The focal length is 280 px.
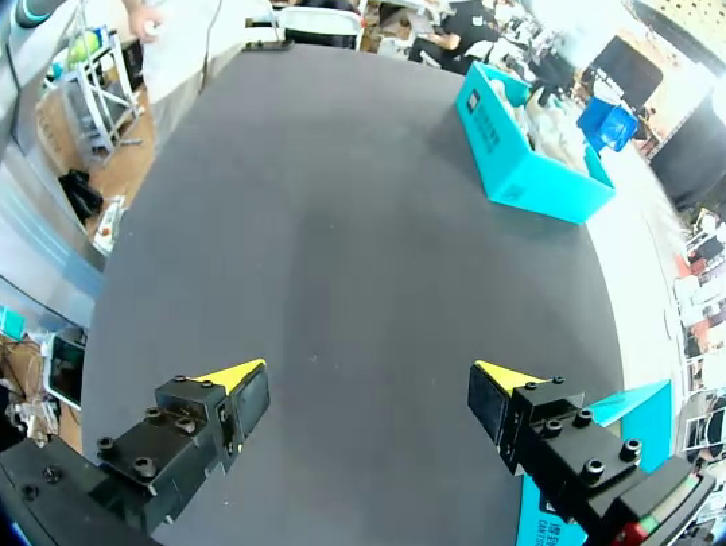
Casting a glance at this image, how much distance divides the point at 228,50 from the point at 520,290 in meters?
1.143

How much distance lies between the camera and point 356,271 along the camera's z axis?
15.05 inches

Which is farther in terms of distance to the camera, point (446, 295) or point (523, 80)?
point (523, 80)

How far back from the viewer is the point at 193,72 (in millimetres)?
638

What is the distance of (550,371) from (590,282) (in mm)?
256

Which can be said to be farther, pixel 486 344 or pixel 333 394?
pixel 486 344

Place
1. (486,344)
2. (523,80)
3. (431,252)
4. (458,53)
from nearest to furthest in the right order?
(486,344) < (431,252) < (458,53) < (523,80)

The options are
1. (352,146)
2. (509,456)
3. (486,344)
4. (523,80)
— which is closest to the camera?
(509,456)

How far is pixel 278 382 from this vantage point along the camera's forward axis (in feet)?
1.001

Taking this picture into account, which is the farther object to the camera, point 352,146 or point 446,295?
point 352,146

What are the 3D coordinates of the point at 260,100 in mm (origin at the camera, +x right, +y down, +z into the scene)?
(-228, -374, 509)

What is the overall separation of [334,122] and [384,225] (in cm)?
26.3

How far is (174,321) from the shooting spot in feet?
1.001

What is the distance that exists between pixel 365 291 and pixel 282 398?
172 millimetres

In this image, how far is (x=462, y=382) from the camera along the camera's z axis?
0.343m

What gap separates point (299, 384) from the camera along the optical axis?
309 mm

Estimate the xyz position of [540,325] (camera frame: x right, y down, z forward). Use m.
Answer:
(0.295, 0.090, 0.401)

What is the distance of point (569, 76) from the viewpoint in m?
0.408

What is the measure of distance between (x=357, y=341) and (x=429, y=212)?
0.794 ft

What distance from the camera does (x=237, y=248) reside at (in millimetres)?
363

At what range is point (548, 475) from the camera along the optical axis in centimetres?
4.5

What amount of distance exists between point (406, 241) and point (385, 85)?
0.477 m

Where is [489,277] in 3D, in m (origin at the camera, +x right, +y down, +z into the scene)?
(0.201, 0.008, 0.420)
